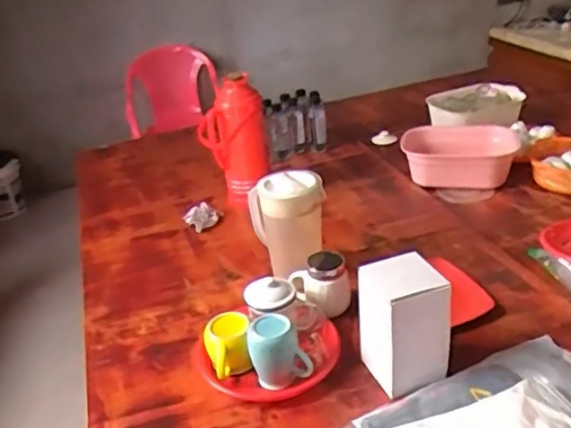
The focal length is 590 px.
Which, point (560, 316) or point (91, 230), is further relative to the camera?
point (91, 230)

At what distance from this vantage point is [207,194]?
1706 mm

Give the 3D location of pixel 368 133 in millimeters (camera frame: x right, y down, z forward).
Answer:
(321, -313, 2306)

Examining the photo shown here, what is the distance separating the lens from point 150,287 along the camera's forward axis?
4.366 feet

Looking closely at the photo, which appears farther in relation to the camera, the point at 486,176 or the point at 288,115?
the point at 288,115

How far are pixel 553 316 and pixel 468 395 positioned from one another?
0.942ft

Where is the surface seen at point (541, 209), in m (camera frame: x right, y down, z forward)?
(0.639, -0.012, 1.497)

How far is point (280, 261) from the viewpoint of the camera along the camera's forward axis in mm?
1279

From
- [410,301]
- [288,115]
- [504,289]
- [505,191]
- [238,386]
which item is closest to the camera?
[410,301]

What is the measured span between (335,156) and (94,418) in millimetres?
1171

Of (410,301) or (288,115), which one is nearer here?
(410,301)

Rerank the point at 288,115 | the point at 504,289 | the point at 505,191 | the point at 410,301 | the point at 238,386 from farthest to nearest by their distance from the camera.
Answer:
the point at 288,115
the point at 505,191
the point at 504,289
the point at 238,386
the point at 410,301

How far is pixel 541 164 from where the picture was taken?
1577mm

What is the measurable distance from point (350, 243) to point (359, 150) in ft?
1.768

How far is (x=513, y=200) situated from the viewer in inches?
60.81

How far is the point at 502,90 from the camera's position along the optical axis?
2000 millimetres

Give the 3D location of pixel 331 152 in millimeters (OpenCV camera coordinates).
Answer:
(150, -202, 1941)

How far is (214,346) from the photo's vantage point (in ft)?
3.382

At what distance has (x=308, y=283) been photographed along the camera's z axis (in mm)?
1152

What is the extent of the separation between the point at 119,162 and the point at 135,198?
473mm

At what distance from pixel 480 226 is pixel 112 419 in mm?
989

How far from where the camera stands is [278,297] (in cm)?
107.2

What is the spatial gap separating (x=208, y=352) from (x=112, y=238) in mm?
653
